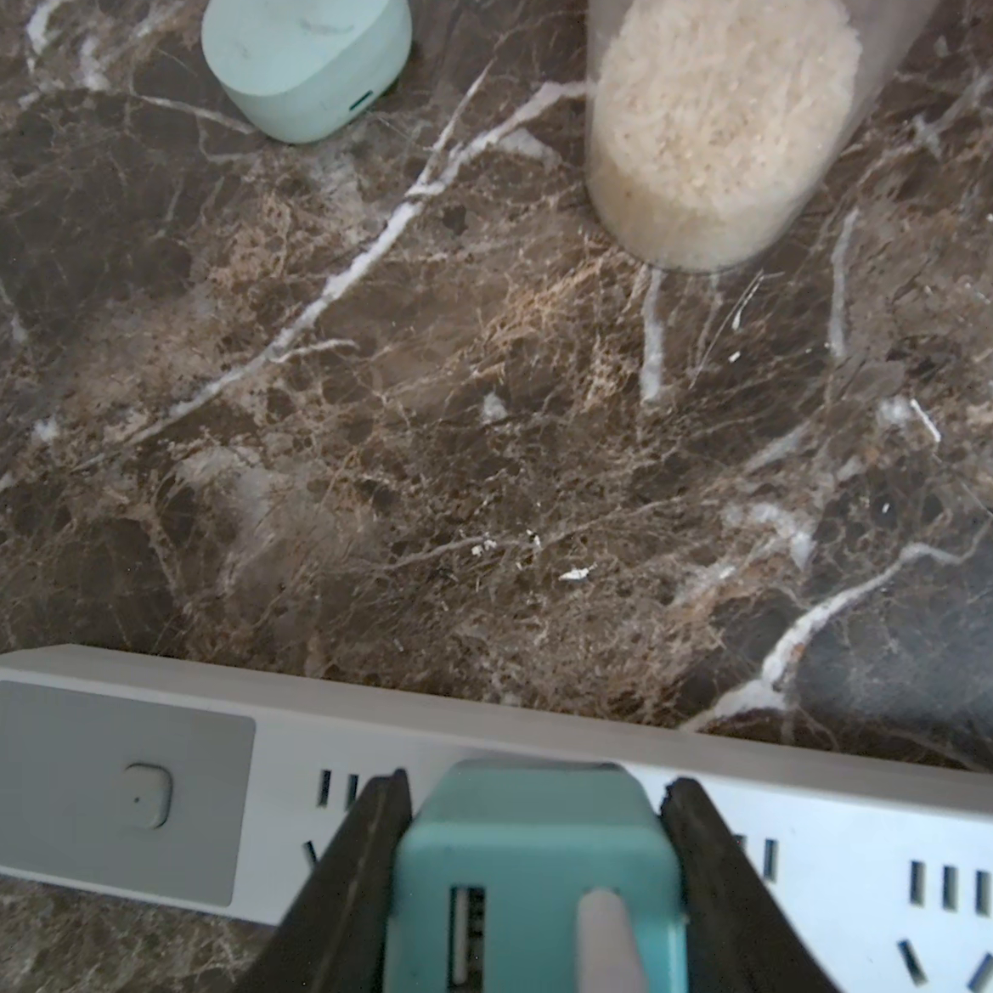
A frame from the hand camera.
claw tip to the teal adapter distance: 2.0 cm
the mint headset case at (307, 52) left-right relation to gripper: Left
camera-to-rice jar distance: 11.8 cm
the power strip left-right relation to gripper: Right
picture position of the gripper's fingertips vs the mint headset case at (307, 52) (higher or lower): Lower
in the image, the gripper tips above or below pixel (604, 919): Above
